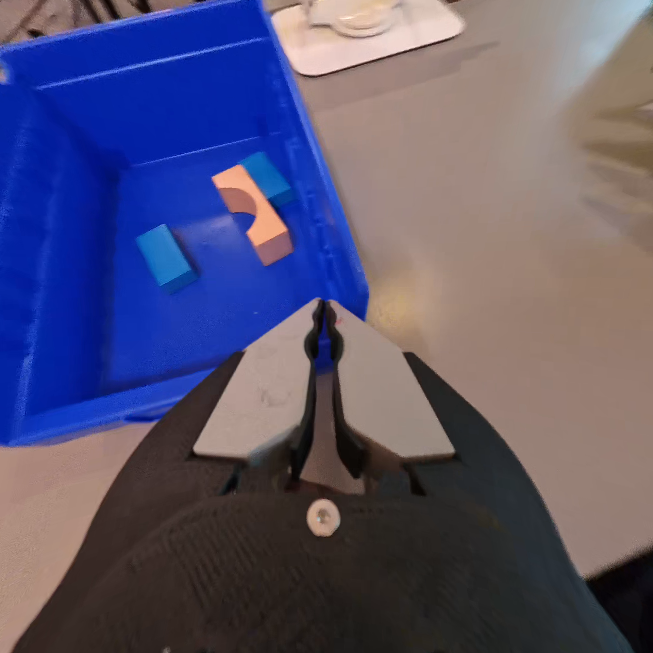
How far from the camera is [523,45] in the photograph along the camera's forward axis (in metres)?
0.336

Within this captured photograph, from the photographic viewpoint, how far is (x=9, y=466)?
0.199m

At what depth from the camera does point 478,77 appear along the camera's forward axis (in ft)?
1.053

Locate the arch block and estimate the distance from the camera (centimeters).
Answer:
(259, 215), 22.6 centimeters

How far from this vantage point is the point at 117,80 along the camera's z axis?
236mm

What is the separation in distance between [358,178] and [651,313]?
0.876ft

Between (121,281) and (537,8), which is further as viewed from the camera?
(537,8)

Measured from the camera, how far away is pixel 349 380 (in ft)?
0.279

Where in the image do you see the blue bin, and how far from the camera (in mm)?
[88,141], 265 mm

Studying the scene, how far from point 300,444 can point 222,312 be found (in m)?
0.181

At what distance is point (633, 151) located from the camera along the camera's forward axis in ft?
0.875

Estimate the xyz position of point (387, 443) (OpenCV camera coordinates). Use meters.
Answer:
(0.015, 0.028, 0.067)

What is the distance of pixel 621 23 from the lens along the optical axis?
33.9 centimetres

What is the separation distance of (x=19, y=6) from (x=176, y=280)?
12.264 ft

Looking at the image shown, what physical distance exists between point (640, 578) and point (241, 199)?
486 millimetres

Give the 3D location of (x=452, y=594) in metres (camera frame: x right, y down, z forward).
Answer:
(0.019, 0.041, 0.041)

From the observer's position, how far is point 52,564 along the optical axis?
176mm

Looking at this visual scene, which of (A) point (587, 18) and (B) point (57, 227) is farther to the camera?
(A) point (587, 18)
